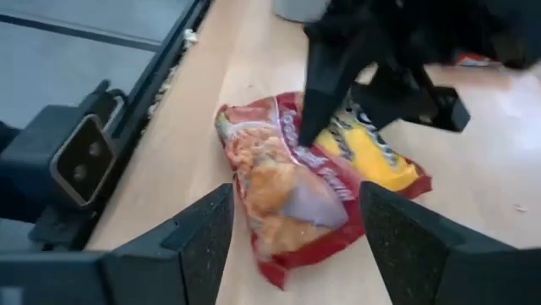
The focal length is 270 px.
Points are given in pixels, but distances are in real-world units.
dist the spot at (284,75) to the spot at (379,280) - 21 centimeters
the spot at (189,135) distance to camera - 23 centimeters
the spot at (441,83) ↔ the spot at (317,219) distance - 29 centimeters
